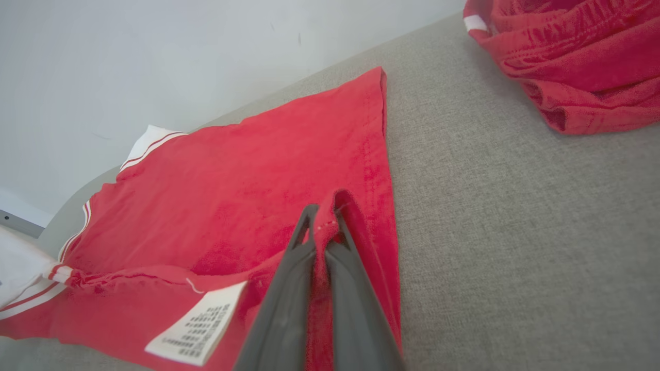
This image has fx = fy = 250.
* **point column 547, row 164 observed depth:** 12.3 cm
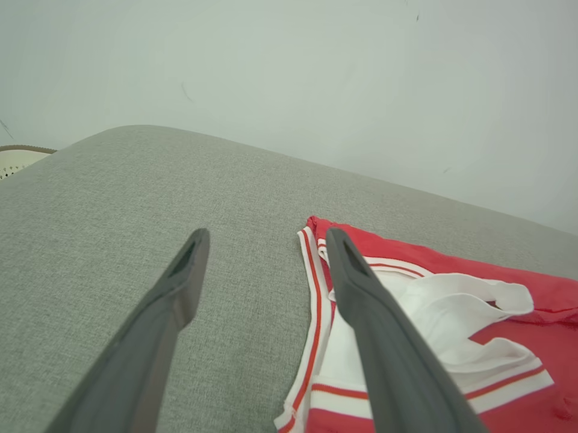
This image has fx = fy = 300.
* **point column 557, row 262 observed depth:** 36.9 cm
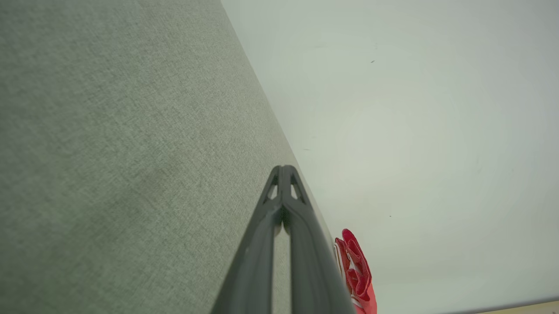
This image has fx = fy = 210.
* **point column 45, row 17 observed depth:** 9.6 cm
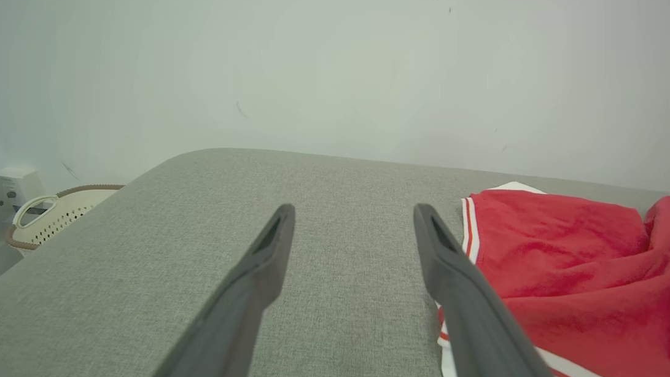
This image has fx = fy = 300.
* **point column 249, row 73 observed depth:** 59.1 cm
